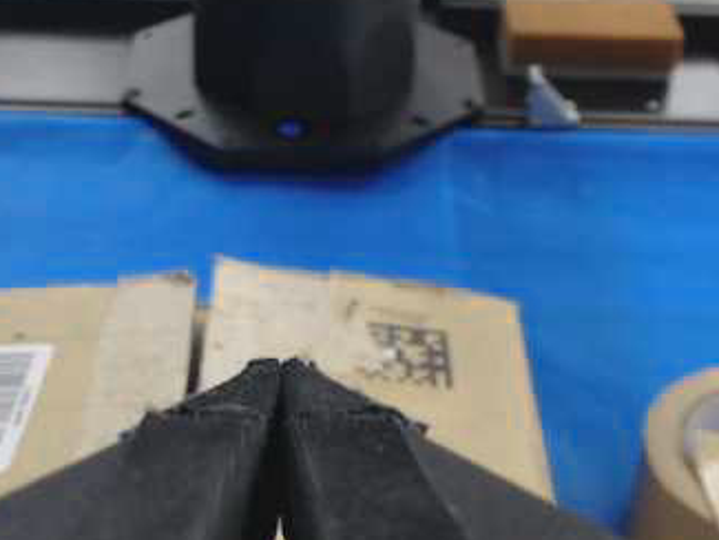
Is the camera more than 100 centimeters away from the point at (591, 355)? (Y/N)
N
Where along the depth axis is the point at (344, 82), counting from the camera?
75 centimeters from the camera.
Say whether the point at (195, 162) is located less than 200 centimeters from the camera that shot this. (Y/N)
Y
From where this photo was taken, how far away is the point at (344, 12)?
Close to 73 centimeters.
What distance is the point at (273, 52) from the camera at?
74 centimeters, roughly.
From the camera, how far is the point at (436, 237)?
72 centimeters or so.
